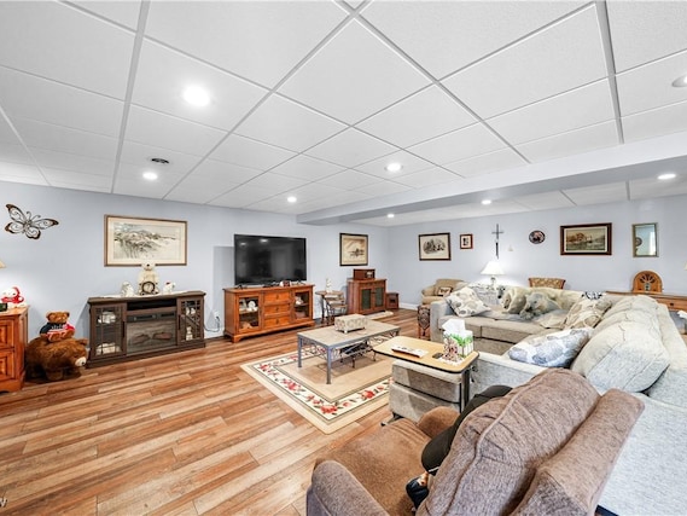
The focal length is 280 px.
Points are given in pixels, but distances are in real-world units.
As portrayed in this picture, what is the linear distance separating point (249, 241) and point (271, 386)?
8.93 feet

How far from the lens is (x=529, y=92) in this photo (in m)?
1.65

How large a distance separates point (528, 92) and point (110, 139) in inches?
112

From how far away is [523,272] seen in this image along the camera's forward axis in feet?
19.9

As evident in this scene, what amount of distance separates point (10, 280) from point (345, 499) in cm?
458

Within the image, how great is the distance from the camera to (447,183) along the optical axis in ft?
11.6

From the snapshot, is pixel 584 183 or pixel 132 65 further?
pixel 584 183

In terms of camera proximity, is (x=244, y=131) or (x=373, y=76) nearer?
(x=373, y=76)

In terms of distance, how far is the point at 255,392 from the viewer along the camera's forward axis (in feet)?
9.31

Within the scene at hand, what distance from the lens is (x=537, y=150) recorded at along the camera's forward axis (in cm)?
253

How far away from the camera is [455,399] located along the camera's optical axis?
2120 millimetres

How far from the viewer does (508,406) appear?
794 millimetres

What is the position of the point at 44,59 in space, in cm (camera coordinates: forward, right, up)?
(121, -138, 91)

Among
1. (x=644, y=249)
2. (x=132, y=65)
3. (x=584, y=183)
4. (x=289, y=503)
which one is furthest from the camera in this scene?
(x=644, y=249)

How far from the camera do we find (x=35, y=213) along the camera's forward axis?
3264 mm

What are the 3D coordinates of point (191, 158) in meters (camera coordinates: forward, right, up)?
(2.52, -1.42, 0.91)

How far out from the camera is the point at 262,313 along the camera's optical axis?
480 centimetres

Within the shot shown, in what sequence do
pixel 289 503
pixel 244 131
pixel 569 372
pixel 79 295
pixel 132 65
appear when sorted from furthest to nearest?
pixel 79 295 → pixel 244 131 → pixel 289 503 → pixel 132 65 → pixel 569 372

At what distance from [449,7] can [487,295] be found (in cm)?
442

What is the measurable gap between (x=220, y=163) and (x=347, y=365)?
108 inches

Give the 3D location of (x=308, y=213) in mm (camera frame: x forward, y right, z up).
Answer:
(5627, -735, 893)

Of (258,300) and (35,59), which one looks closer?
(35,59)

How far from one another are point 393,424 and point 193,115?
2.20 metres
